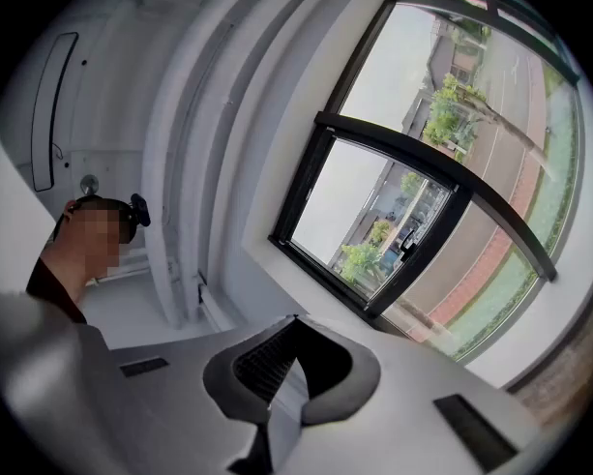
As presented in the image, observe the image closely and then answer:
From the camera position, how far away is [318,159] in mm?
816

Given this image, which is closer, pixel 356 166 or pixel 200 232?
pixel 356 166

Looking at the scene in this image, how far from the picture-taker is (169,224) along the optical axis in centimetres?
154.5

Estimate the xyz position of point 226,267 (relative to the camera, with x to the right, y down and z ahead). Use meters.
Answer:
(-0.555, 0.239, 1.084)

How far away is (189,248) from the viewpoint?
0.808 meters

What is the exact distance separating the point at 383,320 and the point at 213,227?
49.42 inches

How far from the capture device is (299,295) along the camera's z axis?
73.2 centimetres

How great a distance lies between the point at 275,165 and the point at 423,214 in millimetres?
824

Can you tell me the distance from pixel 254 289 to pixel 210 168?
0.797 metres

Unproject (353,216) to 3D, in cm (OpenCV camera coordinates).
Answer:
(33.9, -12.7, 83.2)

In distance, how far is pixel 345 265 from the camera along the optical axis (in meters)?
0.901

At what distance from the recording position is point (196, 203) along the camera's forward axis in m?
0.709

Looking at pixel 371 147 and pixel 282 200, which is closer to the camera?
pixel 371 147

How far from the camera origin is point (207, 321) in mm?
1276

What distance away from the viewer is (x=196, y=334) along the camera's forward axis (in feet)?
3.746

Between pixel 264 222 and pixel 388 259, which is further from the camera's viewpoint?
pixel 264 222

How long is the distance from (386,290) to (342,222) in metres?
0.464

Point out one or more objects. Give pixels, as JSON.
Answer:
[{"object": "window", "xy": [408, 217]}]
